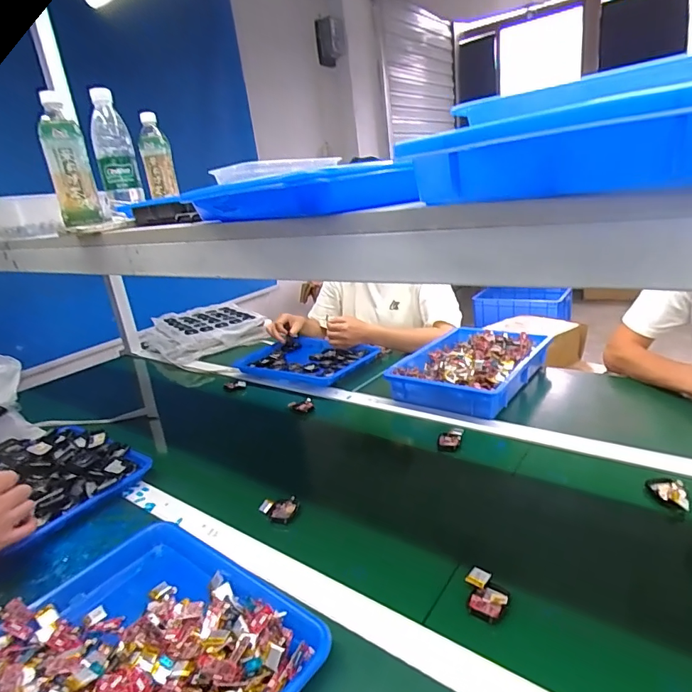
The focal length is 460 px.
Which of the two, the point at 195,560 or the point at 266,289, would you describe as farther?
the point at 266,289

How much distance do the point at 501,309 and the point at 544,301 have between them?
0.785ft

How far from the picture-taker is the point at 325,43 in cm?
243.6

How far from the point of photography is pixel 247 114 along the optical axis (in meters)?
2.132

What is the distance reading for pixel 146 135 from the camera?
0.898m

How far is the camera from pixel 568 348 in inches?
93.15

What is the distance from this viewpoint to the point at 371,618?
65.5 cm

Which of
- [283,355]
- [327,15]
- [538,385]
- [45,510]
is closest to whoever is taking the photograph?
[45,510]

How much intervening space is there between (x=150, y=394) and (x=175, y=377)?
23.5cm

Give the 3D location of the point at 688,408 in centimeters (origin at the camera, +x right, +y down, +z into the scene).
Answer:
(62.6, 11.4, 84.6)

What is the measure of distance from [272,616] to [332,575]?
0.628 feet

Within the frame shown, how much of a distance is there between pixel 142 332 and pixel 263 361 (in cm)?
58.8

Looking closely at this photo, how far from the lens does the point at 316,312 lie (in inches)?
57.05

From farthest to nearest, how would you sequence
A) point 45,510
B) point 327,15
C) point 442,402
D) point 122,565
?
point 327,15, point 442,402, point 45,510, point 122,565

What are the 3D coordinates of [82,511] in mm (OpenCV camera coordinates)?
(-396, 249, 694)

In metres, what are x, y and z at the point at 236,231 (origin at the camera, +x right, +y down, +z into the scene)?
(-0.105, -0.110, 0.446)

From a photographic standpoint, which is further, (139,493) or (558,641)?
(139,493)

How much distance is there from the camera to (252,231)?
0.434 meters

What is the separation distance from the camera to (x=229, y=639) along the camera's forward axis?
1.499 ft

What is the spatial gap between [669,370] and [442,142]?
0.769 metres

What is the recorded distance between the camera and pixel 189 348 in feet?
4.230

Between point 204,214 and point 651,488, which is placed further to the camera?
point 651,488

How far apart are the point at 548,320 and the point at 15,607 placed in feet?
8.258
